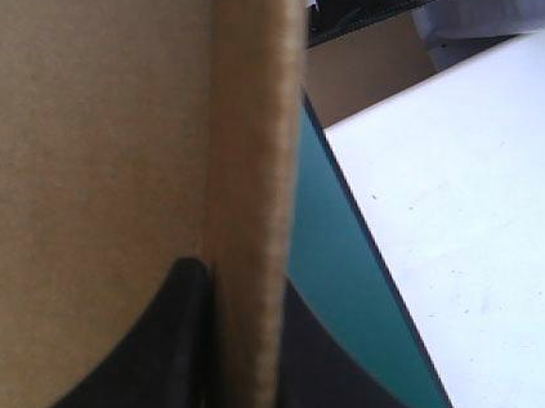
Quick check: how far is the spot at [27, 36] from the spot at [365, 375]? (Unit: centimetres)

11.6 cm

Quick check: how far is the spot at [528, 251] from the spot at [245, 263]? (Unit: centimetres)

25.6 cm

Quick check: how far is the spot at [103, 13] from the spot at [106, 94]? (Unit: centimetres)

2.0 cm

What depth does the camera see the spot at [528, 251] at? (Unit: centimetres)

31.3 cm

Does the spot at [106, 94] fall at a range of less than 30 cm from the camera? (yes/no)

yes

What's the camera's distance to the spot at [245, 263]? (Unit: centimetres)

8.9 cm

